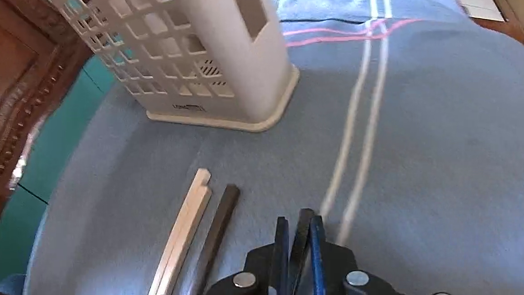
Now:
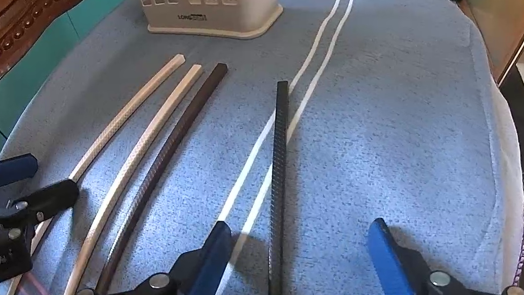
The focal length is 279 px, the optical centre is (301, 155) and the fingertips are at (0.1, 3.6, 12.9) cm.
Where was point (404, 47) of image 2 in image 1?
[465, 130]
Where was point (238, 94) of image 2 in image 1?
[258, 234]
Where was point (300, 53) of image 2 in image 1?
[329, 157]
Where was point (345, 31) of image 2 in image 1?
[384, 110]
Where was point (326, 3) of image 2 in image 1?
[353, 55]
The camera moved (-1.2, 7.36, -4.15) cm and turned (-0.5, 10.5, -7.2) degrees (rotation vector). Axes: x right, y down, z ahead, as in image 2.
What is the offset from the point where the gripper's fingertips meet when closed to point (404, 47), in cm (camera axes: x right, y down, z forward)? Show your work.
In image 1: (465, 130)
Lens distortion: too large to triangulate
Depth ≈ 18.4 cm
Right of the camera ≈ 7.6 cm
Down from the camera ≈ -8.0 cm
Offset = (right, down, depth) - fingertips = (7.6, -8.0, 18.4) - (0.1, 3.6, 12.9) = (7.5, -11.6, 5.5) cm
Between the fingers? no
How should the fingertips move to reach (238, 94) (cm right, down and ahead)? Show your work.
In image 1: (258, 234)
Lens distortion: small
With the camera's turn undone = (258, 234) rotated by (0.5, -10.5, 7.2) degrees = (194, 226)
Parallax in y = 226 - 94 = 132 px
Pixels from centre = 226 - 155 = 71 px
Depth = (focal length * move down - pixels from centre * move ahead) / parallax = (279 * 7.36 - 71 * (-4.15)) / 132 = (2053.44 - (-294.65)) / 132 = 2348.09 / 132 = 17.8 cm
Right of the camera ≈ -4.1 cm
Down from the camera ≈ -4.0 cm
Offset = (right, down, depth) - fingertips = (-4.1, -4.0, 17.8) - (0.1, 3.6, 12.9) = (-4.2, -7.6, 4.9) cm
Between the fingers? no
